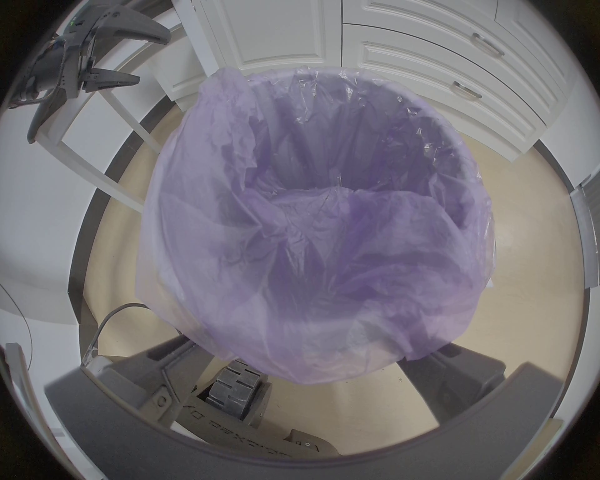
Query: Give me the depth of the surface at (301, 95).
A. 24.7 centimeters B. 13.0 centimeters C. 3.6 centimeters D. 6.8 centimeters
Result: B
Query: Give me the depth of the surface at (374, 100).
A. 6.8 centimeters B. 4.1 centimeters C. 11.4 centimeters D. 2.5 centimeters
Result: C
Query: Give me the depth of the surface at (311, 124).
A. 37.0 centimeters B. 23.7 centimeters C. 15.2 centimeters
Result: C
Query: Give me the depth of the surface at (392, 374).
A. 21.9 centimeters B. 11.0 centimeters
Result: A
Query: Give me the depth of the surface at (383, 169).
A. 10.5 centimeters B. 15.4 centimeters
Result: B
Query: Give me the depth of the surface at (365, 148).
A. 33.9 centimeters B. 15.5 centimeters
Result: B
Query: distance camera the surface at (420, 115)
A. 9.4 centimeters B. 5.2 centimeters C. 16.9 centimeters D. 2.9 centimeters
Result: A
